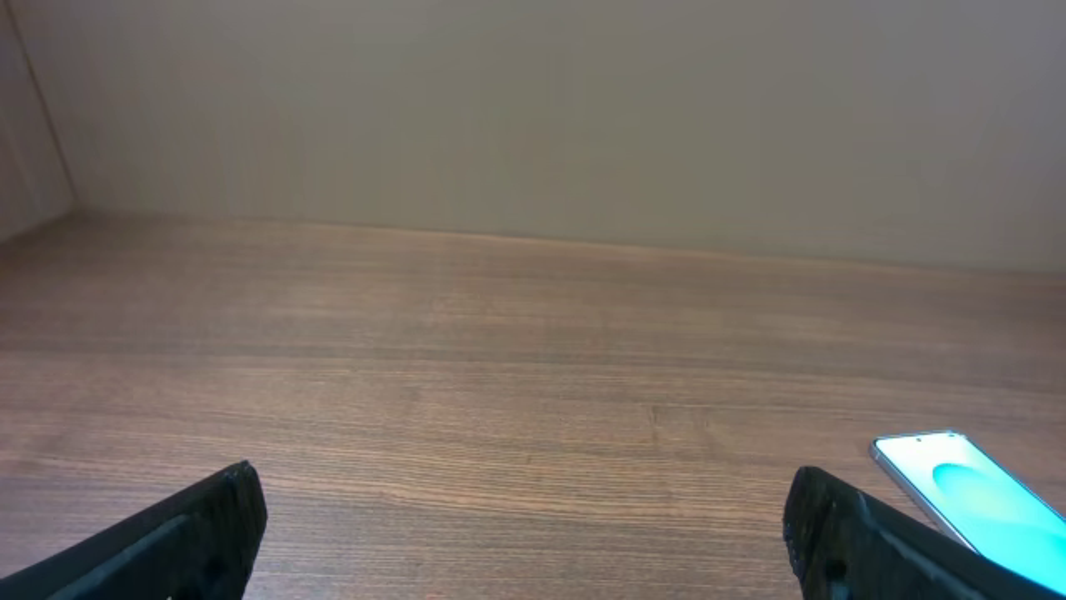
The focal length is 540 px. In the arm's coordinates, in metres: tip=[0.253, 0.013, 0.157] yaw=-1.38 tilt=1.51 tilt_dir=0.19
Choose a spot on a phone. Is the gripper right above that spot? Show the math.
Phone: pixel (986, 509)
Spot straight below the gripper: below the image
Gap right in the image ≈ 0.270 m
Gap up in the image ≈ 0.144 m
Image right, in the arm's axes = (cos(yaw), sin(yaw)) = (cos(-1.38), sin(-1.38)) = (0.190, -0.982)
Image up, in the arm's axes = (-sin(yaw), cos(yaw)) = (0.982, 0.190)
Move = gap right × image right + gap up × image up = 0.270 × (0.190, -0.982) + 0.144 × (0.982, 0.190) = (0.193, -0.238) m
New position = tip + move = (0.253, 0.013) + (0.193, -0.238) = (0.446, -0.225) m
Distance to move = √(0.193² + (-0.238)²) = 0.306 m
Lined up (within 0.02 m)? 0.306 ≥ 0.02, so no
